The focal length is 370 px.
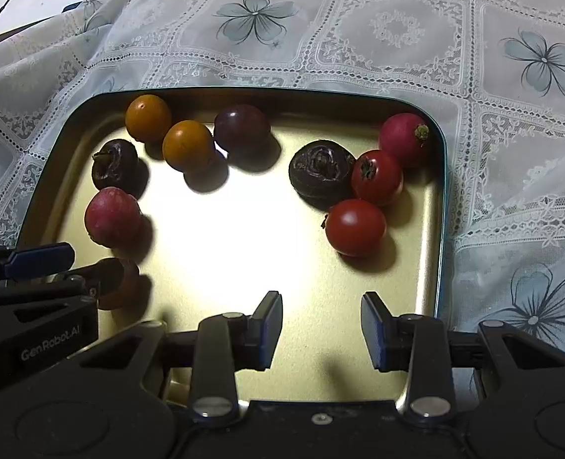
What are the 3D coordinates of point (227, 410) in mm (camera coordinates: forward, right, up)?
(58, -10, -31)

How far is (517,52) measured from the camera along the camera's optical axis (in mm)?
243

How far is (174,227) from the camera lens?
0.263m

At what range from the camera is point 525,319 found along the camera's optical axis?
5.94 inches

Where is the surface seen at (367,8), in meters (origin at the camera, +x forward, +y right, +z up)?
(0.293, 0.074, 0.204)

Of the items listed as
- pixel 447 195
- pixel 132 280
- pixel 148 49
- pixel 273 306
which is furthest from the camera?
pixel 148 49

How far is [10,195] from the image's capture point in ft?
0.925

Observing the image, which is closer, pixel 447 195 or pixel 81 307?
pixel 81 307

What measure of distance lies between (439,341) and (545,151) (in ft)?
0.733

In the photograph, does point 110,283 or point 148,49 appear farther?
point 148,49

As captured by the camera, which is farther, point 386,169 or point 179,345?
point 386,169

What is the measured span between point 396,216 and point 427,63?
0.443 feet

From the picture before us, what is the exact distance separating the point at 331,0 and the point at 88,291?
1.057ft

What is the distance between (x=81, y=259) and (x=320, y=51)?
260 millimetres

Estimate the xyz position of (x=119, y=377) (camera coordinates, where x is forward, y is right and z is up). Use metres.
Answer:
(0.064, -0.032, -0.029)

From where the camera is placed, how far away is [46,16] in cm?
64.2

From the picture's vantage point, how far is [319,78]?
0.273 metres

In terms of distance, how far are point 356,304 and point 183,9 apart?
33.8 cm

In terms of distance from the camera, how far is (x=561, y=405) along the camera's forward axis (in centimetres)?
4.6

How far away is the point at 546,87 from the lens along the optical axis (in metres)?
0.230

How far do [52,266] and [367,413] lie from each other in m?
0.218

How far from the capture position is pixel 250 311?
232mm

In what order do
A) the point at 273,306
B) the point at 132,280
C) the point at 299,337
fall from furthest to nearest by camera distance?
the point at 132,280, the point at 299,337, the point at 273,306
